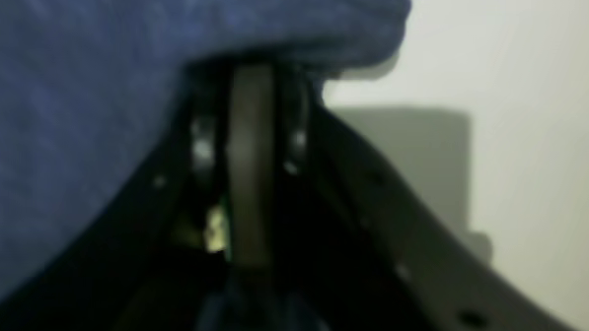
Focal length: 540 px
Need the closer of the point at (332, 44) and the point at (549, 149) to the camera. -> It's the point at (332, 44).
Tell me the distance from the viewpoint to the point at (434, 0). No need to be exact. -> It's 119 millimeters away.
Give me the range from the camera to the point at (92, 163). No need to be exact. -> Close to 113 millimeters.
whether the point at (384, 232) is farther from the viewer than the point at (504, 114)
Write 1 for yes and 0 for no. -> 0
Distance between the point at (332, 44) and the point at (504, 114) please
No need to be exact. -> 47 millimeters or so.
Tell me the distance from the viewpoint to the point at (53, 165). No need to be exact. -> Depth: 113 millimeters.
